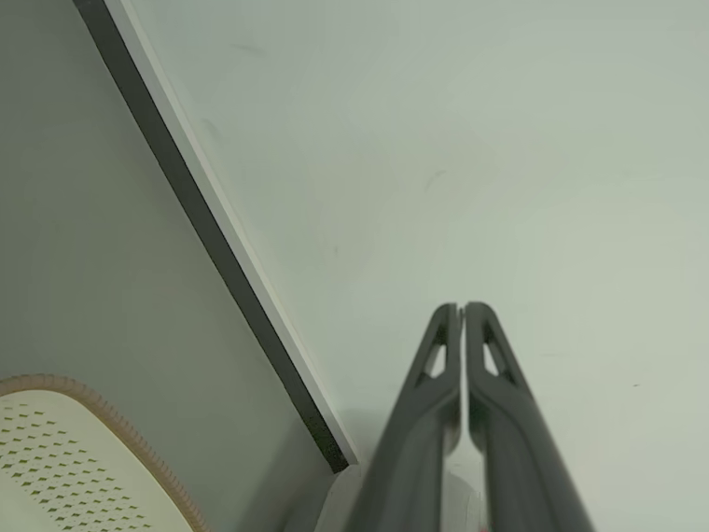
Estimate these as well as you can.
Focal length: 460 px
The depth gap between the basket at [39, 493] and the farther surface at [109, 36] is 17 centimetres.
Seen from the camera, the surface at [201, 371] lies at a depth of 70 centimetres.
From the camera's viewpoint, the farther of the surface at [514, 59] and the surface at [349, 416] is the surface at [349, 416].
The nearer to the camera, of the surface at [286, 253] and the surface at [282, 104], is the surface at [282, 104].
The surface at [269, 305] lies at roughly 77 centimetres from the camera.
Measured point to point, the surface at [109, 36] and the basket at [39, 493] are 52 centimetres apart.
